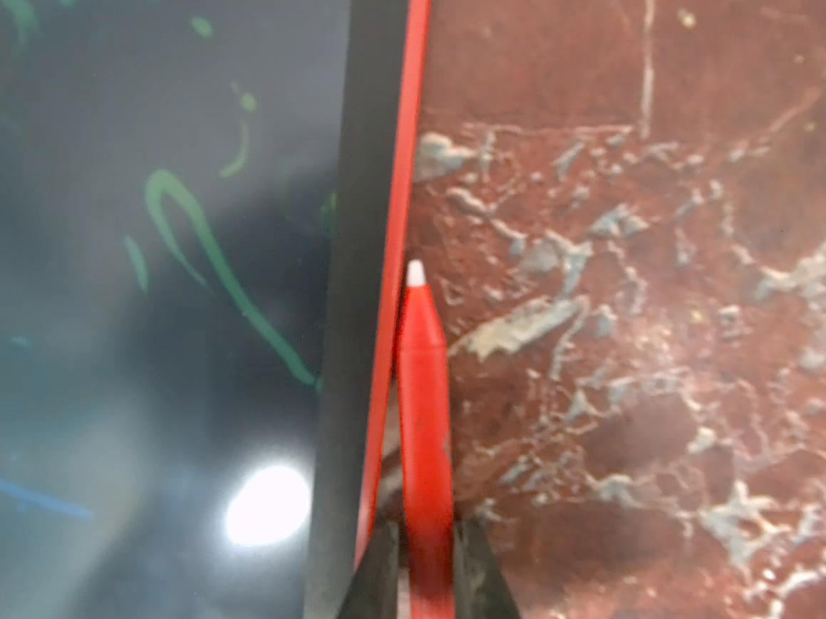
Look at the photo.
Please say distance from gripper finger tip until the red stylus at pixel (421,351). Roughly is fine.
4 centimetres, roughly.
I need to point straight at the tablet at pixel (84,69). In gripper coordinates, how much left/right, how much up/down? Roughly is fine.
Move the gripper 5 centimetres left and 8 centimetres up.
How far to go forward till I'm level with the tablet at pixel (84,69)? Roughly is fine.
I'd say 2 centimetres.
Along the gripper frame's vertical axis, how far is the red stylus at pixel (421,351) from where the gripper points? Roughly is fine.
Shift 4 centimetres up.
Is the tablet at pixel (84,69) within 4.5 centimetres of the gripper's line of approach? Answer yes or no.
No
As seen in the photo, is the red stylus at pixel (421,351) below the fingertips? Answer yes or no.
No.
